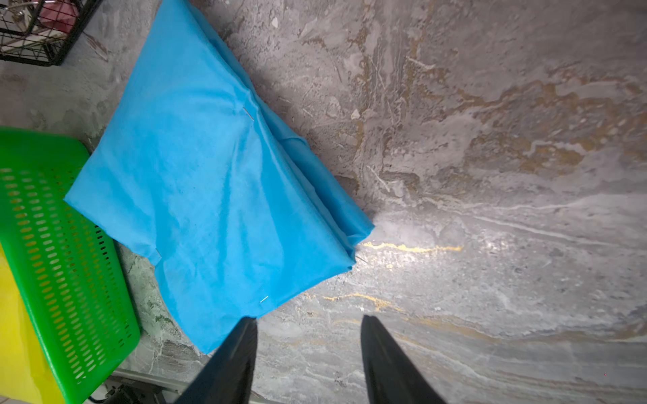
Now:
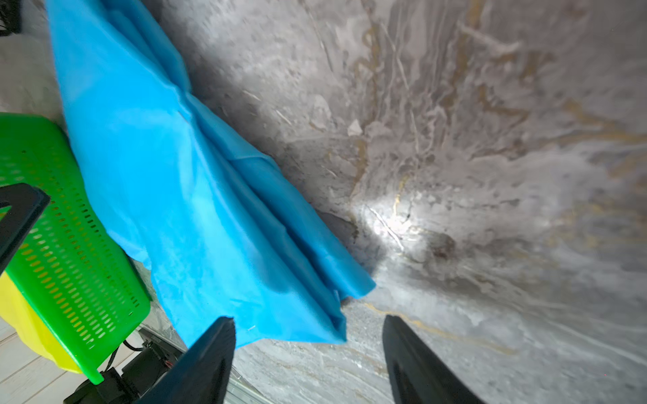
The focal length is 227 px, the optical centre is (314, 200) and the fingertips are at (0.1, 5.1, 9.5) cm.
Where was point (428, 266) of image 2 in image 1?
[405, 198]
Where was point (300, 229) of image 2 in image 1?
[323, 188]
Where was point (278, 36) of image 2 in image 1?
[307, 64]
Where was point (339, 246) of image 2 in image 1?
[349, 197]
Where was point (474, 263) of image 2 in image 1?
[431, 188]
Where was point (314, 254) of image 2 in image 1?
[333, 207]
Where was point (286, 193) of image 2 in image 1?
[315, 162]
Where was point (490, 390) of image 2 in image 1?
[454, 286]
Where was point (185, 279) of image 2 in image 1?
[209, 253]
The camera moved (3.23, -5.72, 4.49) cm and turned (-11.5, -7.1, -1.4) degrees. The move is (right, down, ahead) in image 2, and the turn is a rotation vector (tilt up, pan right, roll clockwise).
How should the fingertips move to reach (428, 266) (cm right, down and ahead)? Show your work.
In image 1: (405, 198)
Lens distortion: small
With the camera's turn undone = (405, 198) rotated by (11.5, 7.1, 1.4) degrees = (443, 153)
Disparity in y = 153 - 266 = -113 px
Pixels from centre = 153 - 200 = -47 px
Depth = (focal length × move down - pixels from centre × move ahead) / disparity = (227 × (-5.72) - (-47) × 4.49) / (-113) = (-1298.44 - (-211.03)) / (-113) = -1087.41 / (-113) = 9.6 cm
Right of the camera ≈ 4.9 cm
Down from the camera ≈ 2.6 cm
From the fingertips = (right, down, depth) - fingertips = (4.9, 2.6, 9.6) - (0.1, 5.1, 9.5) = (4.8, -2.5, 0.1) cm
Between the fingers? no
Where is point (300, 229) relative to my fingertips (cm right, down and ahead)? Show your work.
In image 1: (323, 188)
Lens distortion: small
With the camera's turn undone = (323, 188) rotated by (11.5, 7.1, 1.4) degrees = (353, 141)
Disparity in y = 141 - 229 = -88 px
Pixels from centre = 141 - 200 = -59 px
Depth = (focal length × move down - pixels from centre × move ahead) / disparity = (227 × (-5.72) - (-59) × 4.49) / (-88) = (-1298.44 - (-264.91)) / (-88) = -1033.53 / (-88) = 11.7 cm
Right of the camera = (x - centre x) × depth / focal length = (300 - 314) × 11.7 / 227 = -0.7 cm
Down from the camera = (y - centre y) × depth / focal length = (229 - 200) × 11.7 / 227 = 1.5 cm
From the fingertips = (right, down, depth) - fingertips = (-0.7, 1.5, 11.7) - (0.1, 5.1, 9.5) = (-0.8, -3.6, 2.2) cm
Between the fingers? no
